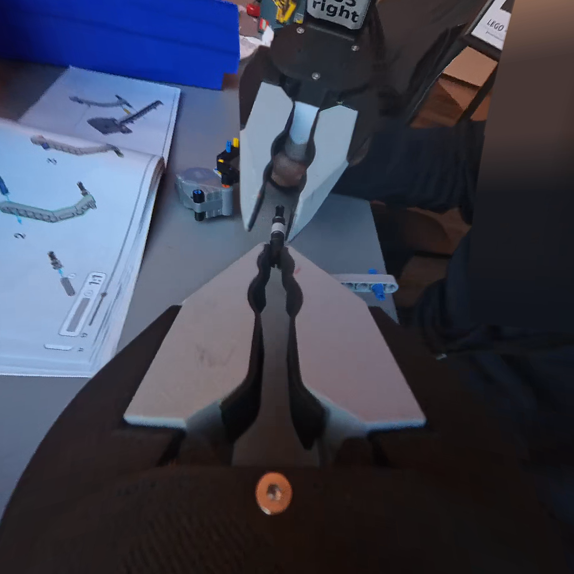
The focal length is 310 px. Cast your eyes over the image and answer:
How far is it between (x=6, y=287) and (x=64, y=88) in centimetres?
27.5

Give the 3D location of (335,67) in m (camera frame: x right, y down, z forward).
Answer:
(0.034, -0.150, 0.207)

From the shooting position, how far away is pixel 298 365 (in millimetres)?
77

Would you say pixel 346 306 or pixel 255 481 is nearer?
pixel 255 481

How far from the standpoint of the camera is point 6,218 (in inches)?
7.60

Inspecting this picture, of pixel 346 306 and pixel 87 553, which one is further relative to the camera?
pixel 346 306

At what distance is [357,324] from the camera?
0.090 meters

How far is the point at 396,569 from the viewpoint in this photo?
44 millimetres

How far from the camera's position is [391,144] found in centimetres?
34.3

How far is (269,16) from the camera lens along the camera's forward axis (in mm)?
710

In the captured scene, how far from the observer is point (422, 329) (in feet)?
1.059

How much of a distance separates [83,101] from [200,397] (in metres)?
0.387

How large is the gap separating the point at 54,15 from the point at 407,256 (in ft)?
1.712

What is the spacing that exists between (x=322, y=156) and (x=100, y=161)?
16.4 cm

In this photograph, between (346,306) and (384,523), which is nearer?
(384,523)

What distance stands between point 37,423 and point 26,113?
0.294 m

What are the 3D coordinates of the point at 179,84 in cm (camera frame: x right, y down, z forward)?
(-14.8, -28.0, 41.4)

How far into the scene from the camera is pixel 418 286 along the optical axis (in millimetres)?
480

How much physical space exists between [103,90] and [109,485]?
427 mm

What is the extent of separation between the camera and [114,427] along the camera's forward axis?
63 mm

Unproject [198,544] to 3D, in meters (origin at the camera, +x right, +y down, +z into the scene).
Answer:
(-0.013, 0.037, 0.045)
